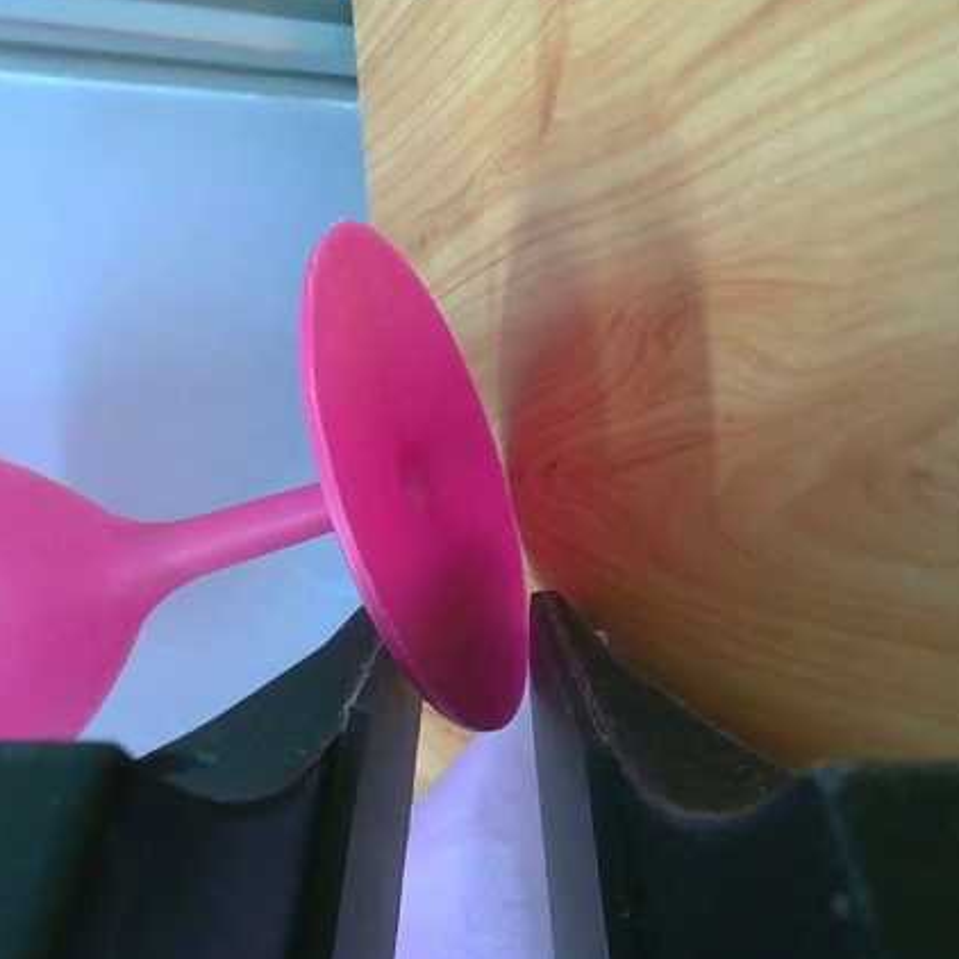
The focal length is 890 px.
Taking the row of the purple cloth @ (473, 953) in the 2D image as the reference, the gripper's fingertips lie above it.
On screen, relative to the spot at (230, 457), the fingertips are lower.
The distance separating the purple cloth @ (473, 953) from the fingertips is 0.061 m.
